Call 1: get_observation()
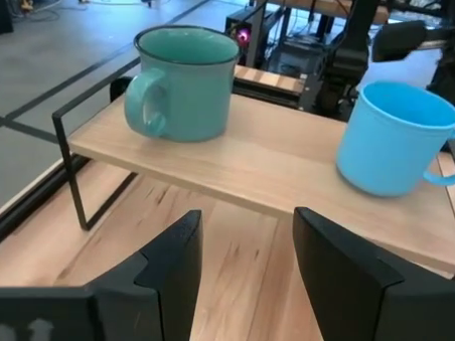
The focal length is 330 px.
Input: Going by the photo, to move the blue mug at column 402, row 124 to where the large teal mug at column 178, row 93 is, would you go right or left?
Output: Left
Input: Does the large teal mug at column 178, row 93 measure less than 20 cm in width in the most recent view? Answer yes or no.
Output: Yes
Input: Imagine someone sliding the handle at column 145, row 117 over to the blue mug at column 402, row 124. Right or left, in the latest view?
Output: Right
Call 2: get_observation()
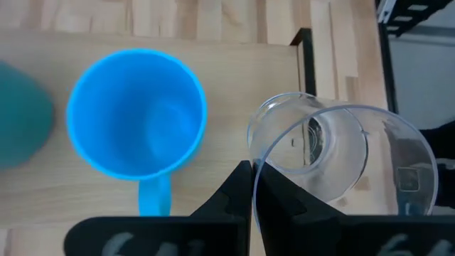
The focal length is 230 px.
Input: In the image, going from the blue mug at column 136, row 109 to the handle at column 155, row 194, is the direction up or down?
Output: Down
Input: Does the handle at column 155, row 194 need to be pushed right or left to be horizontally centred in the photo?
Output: Right
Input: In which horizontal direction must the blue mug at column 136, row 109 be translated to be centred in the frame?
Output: Right
